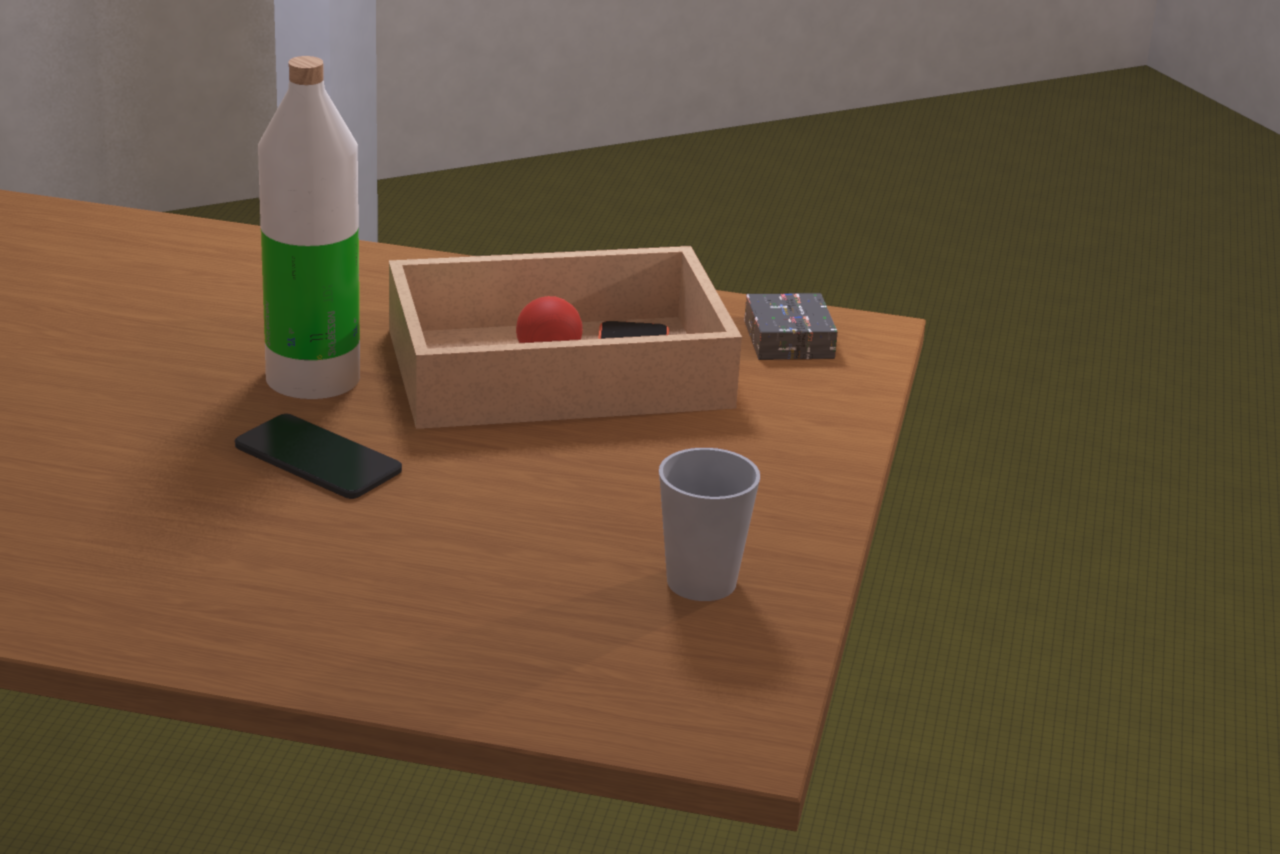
Could you estimate how far the phone @ <318, 455> is from the camera (feet)?

6.6 feet

Estimate how far from the lens the box @ <790, 326> is. Report lengths in feet.

7.3 feet

Would you say the bottle @ <309, 241> lies more than 10 feet from where the camera is?

No

What's the distance from my viewpoint to the cup @ <706, 519> (feet)?

5.9 feet

